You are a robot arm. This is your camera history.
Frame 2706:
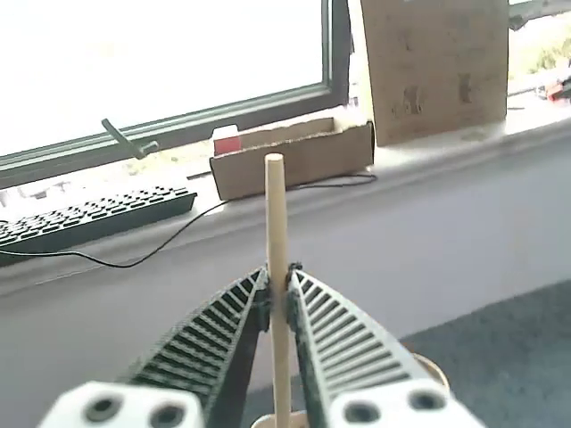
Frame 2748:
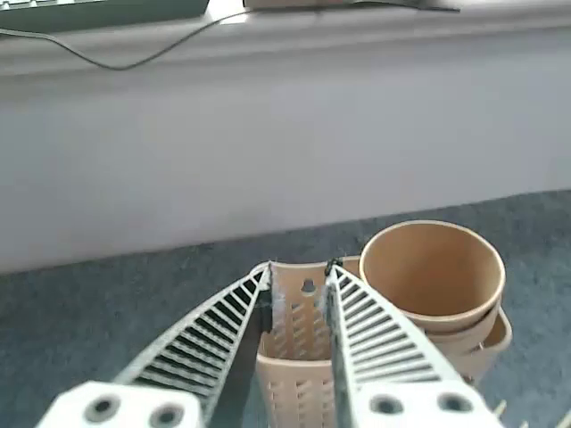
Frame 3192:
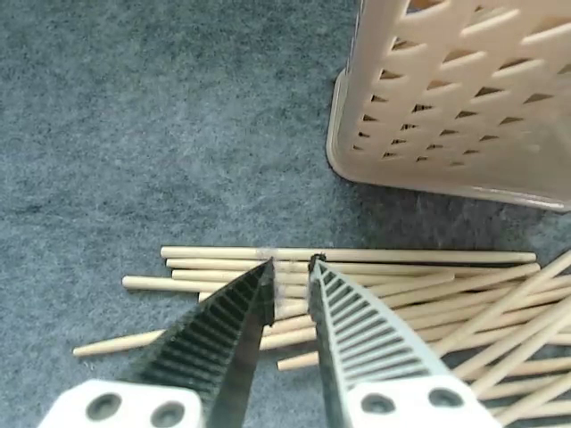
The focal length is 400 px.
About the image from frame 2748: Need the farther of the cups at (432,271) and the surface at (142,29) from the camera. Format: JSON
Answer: {"result": "surface at (142,29)"}
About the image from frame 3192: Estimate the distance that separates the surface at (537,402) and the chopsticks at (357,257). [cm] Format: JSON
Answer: {"result_cm": 10.6}
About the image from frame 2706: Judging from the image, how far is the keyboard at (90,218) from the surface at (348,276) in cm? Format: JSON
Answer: {"result_cm": 32.3}
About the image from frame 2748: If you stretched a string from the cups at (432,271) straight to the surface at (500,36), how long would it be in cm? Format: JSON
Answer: {"result_cm": 28.3}
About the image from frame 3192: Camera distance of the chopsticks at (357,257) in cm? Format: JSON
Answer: {"result_cm": 20.7}
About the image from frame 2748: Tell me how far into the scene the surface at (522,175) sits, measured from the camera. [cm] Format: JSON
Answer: {"result_cm": 54.2}
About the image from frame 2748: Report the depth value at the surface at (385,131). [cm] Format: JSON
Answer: {"result_cm": 46.2}
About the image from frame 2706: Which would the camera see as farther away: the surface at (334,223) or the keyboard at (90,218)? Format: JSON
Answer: {"result": "surface at (334,223)"}
